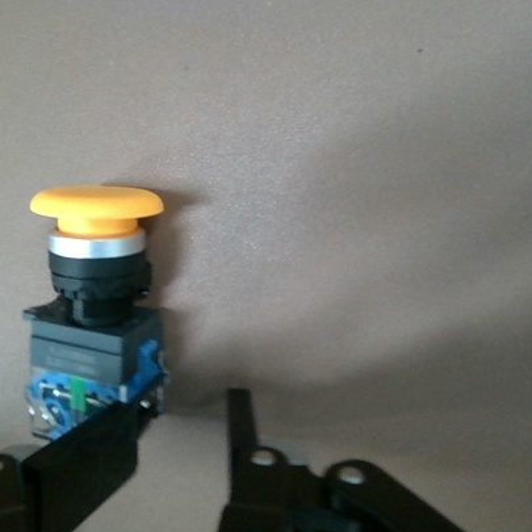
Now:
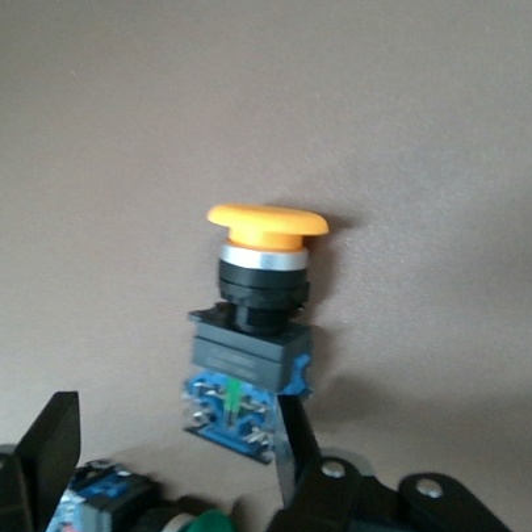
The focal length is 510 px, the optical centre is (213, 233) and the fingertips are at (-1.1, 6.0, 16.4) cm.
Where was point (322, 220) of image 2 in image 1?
[156, 197]
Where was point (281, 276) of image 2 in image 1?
[115, 263]
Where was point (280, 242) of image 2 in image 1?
[111, 227]
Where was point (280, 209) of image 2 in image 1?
[107, 189]
